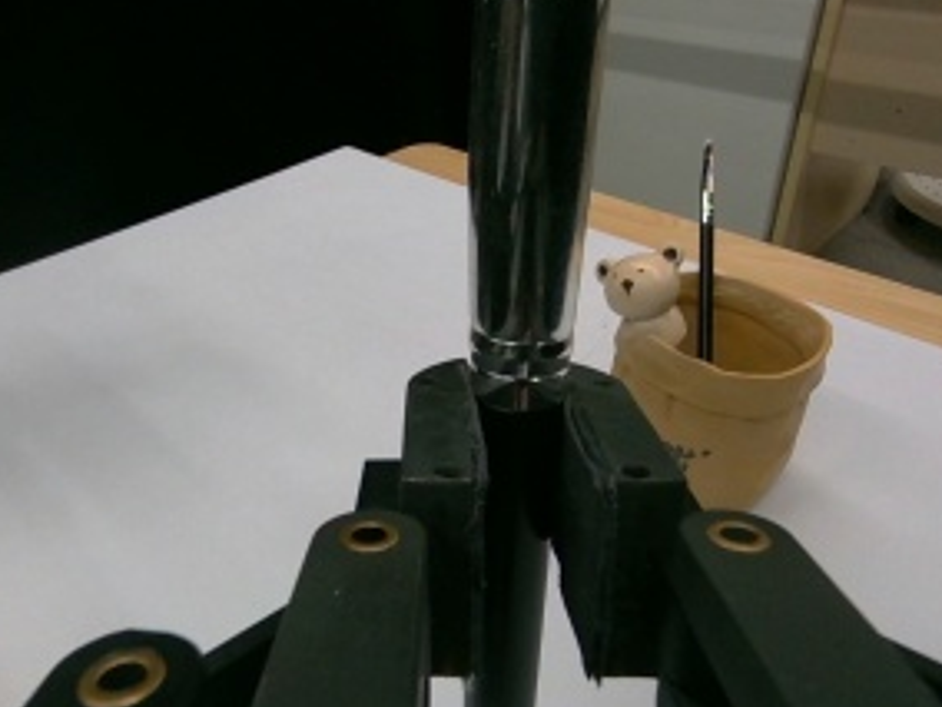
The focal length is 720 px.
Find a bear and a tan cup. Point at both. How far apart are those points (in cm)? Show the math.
Bear: pixel (641, 277), depth ≈ 26.2 cm
Tan cup: pixel (724, 403), depth ≈ 25.8 cm
Difference across the image ≈ 5.4 cm
Depth difference = 26.2 - 25.8 = 0.4 cm
Total distance = sqrt(difference across the image^2 + depth difference^2) = sqrt(5.4^2 + 0.4^2) = 5.4 cm
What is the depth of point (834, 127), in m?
1.350
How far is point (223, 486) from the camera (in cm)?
32.6
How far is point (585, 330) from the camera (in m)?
0.414
